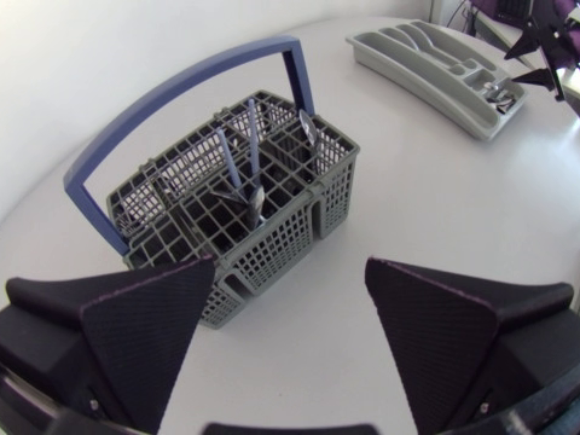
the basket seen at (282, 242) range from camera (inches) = 10
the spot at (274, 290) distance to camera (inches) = 12
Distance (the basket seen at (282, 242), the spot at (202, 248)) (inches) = 3
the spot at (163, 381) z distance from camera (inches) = 3
